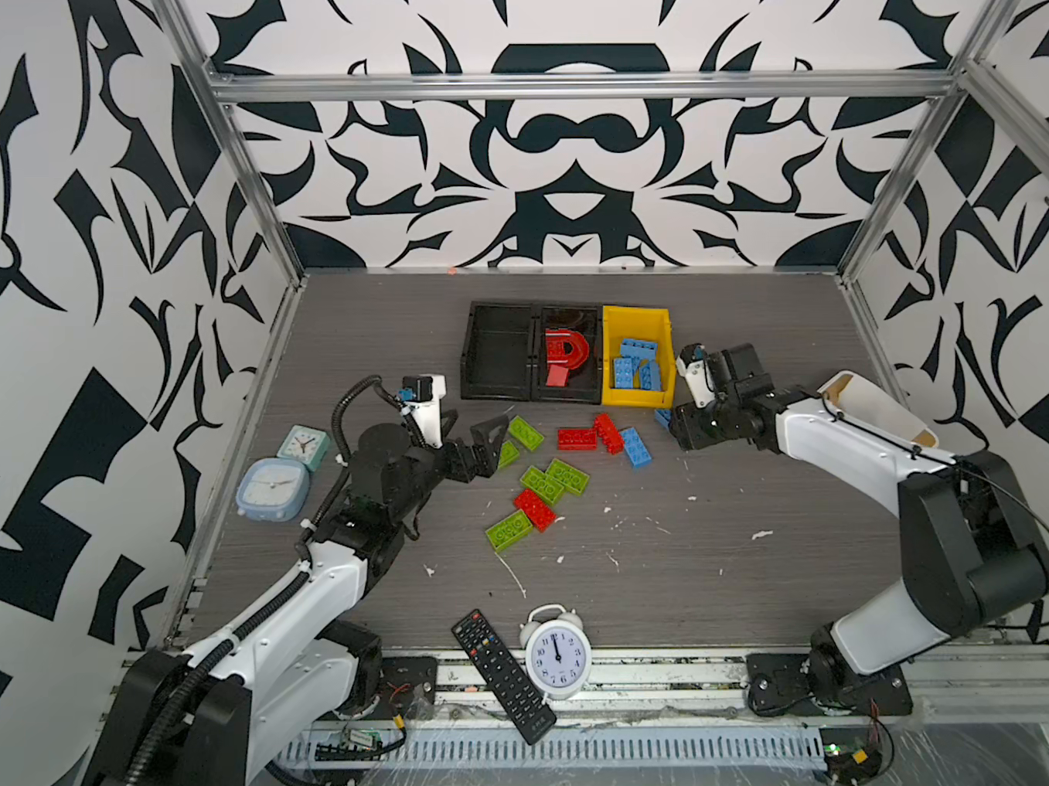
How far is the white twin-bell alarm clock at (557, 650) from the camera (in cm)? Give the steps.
Opposite edges: (524, 658), (590, 642)
Physical size: about 8.8 cm
Size in pixels = sqrt((590 - 524)^2 + (658 - 642)^2) = 68 px
Focal length: about 590 px
Distance = focal length * physical size / size in pixels = 590 * 8.8 / 68 = 76.4 cm
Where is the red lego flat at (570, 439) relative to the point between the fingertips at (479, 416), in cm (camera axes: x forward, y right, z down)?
14.6, 13.5, 5.9
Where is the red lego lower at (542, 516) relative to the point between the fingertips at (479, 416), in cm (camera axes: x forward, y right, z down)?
5.5, 8.9, 16.0
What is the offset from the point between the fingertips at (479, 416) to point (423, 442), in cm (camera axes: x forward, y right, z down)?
-8.7, -6.2, 2.1
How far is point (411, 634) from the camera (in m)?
0.808
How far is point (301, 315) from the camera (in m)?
1.207
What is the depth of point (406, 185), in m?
1.122
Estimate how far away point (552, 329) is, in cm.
111.2
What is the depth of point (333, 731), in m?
0.724
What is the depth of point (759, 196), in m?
1.170
